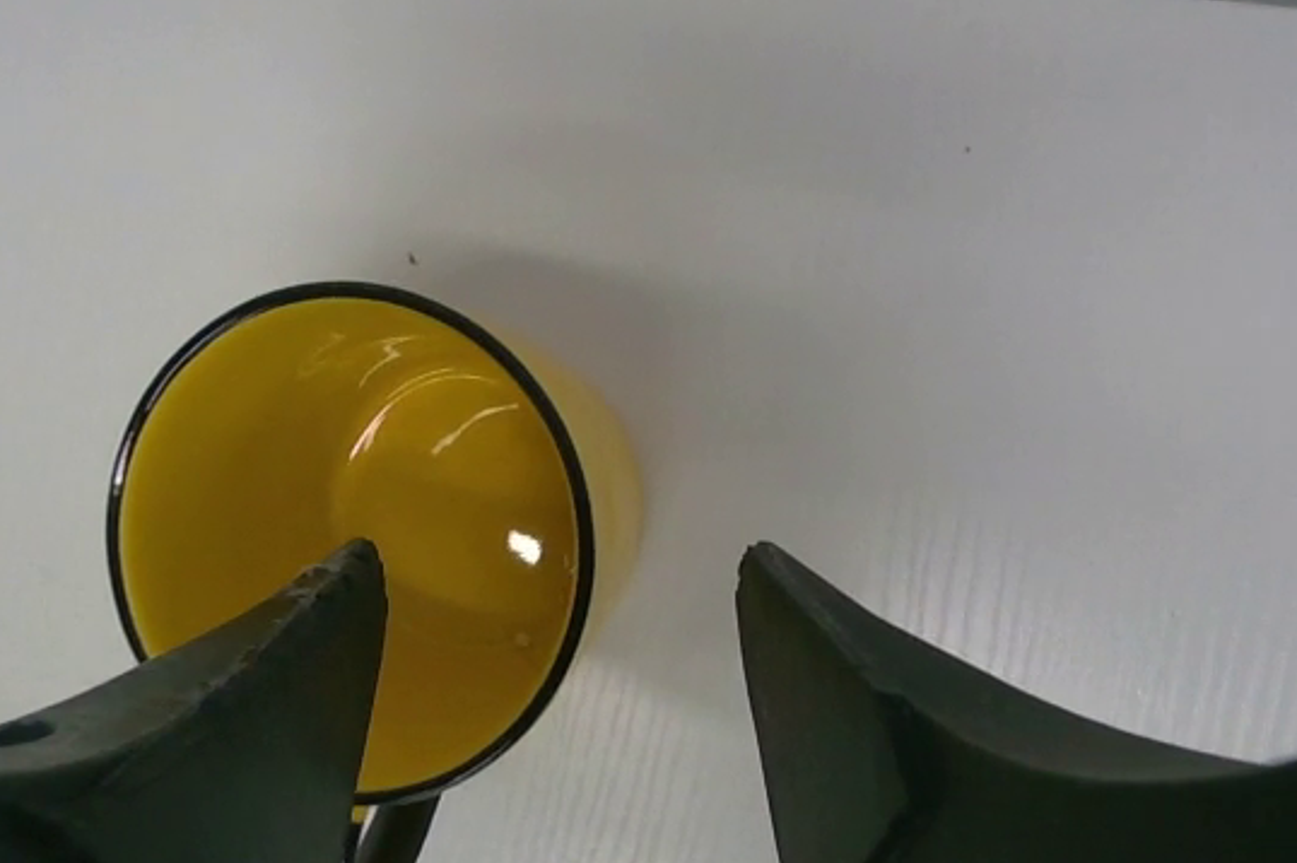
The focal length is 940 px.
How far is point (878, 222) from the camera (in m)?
0.218
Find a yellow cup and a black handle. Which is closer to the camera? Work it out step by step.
Yellow cup: pixel (333, 413), depth: about 21.7 cm
Black handle: pixel (382, 852), depth: about 17.5 cm
Depths: 17.5 < 21.7
Closer to the camera: black handle
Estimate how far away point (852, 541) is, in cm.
22.0
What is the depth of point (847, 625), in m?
0.106
